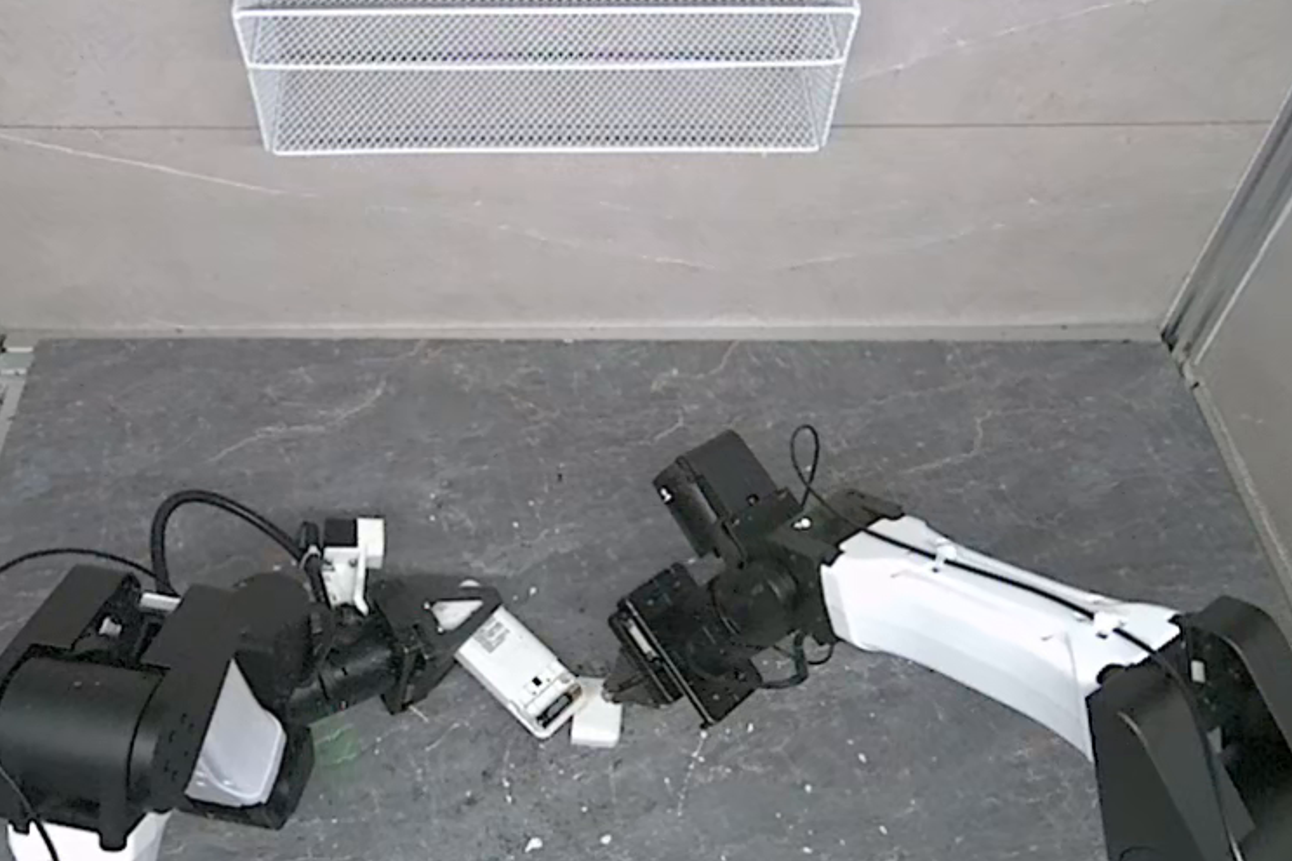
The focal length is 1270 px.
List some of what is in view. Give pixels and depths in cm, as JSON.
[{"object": "white wire mesh basket", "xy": [336, 58], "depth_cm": 95.5}]
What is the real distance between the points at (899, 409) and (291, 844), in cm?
66.7
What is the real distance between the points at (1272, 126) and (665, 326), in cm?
55.4
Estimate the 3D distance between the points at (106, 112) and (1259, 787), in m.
0.952
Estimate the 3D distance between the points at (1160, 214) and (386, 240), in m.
0.715
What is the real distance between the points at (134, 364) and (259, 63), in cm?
42.3
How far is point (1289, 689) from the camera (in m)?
0.527
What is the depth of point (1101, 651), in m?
0.544
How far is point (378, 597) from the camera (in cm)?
90.4
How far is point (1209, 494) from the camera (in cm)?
112.6
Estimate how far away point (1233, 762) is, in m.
0.548
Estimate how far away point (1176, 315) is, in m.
1.251
